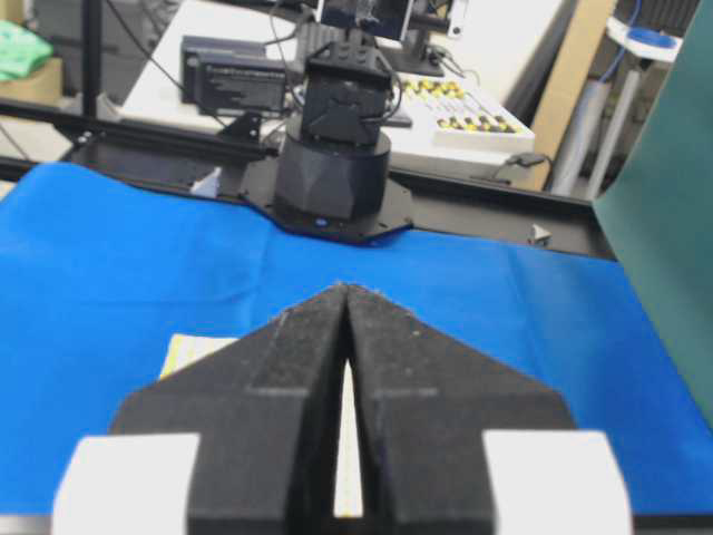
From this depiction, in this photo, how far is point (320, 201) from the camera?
0.717 m

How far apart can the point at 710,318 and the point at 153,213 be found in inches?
20.25

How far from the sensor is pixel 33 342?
52.6cm

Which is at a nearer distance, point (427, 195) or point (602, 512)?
point (602, 512)

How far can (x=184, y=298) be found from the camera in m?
0.603

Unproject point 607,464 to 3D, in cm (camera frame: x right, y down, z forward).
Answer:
(2.8, 2.0, 7.9)

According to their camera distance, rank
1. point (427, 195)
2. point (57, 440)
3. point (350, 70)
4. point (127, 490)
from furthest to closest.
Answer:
1. point (427, 195)
2. point (350, 70)
3. point (57, 440)
4. point (127, 490)

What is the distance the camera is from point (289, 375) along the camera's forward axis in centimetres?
9.8

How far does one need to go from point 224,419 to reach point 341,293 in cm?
6.6

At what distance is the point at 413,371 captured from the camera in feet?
0.325

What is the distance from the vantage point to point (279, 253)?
68.9 cm

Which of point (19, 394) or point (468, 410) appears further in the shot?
point (19, 394)

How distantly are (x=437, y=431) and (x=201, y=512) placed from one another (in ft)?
0.090

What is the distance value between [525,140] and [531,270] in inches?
15.03

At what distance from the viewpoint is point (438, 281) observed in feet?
2.290

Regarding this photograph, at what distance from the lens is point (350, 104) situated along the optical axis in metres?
0.661

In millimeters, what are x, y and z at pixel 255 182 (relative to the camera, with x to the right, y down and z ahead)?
(-103, -103, 778)

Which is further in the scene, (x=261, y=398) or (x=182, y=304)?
(x=182, y=304)

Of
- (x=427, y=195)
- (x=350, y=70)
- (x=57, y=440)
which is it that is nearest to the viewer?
(x=57, y=440)

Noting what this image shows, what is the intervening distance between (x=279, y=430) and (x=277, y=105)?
984mm

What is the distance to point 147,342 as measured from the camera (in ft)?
1.792

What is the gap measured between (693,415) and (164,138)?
65.7 centimetres

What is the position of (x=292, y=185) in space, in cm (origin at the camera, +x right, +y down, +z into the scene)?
(-6.0, -9.3, 72.7)
